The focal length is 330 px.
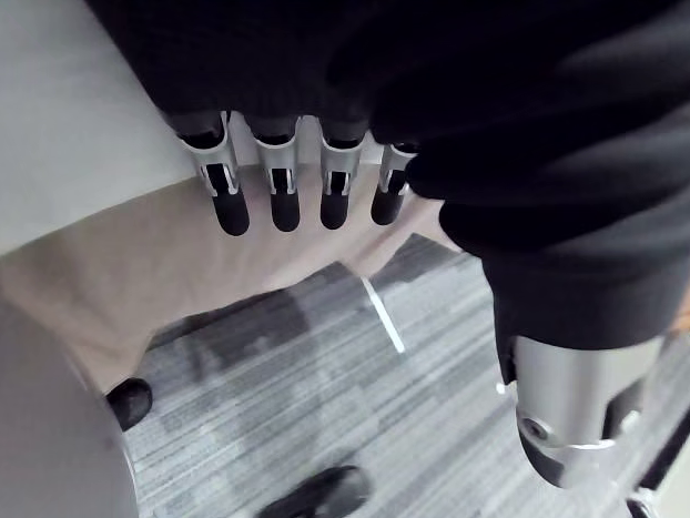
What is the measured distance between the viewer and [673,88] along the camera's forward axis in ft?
0.135

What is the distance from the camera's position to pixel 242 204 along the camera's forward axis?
151 mm

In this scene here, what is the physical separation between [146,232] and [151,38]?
0.374 feet

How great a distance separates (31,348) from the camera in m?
0.125

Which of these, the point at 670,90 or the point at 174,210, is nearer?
the point at 670,90

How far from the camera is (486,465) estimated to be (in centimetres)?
75.8

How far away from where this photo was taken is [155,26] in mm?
67

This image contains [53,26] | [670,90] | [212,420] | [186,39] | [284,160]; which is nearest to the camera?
[670,90]

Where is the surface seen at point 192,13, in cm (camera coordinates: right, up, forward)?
(-2.8, 4.5, 6.3)

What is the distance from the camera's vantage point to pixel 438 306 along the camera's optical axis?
2.646 ft

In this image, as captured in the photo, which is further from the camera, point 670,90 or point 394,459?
point 394,459

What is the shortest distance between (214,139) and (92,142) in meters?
0.050

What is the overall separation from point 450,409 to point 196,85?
2.704 ft

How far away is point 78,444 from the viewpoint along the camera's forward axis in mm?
126

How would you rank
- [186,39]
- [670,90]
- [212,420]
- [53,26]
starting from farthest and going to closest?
1. [212,420]
2. [53,26]
3. [186,39]
4. [670,90]

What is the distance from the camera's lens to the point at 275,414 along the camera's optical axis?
613 mm

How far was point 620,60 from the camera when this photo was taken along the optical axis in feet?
0.128

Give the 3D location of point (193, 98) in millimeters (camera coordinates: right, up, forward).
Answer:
(-38, 40, 86)

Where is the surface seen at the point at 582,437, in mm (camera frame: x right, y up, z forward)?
(66, -50, 91)

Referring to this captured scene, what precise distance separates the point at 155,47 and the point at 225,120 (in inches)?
1.51

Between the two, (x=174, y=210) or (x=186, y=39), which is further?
(x=174, y=210)

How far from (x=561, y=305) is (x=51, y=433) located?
0.164m

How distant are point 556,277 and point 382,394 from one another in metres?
0.703
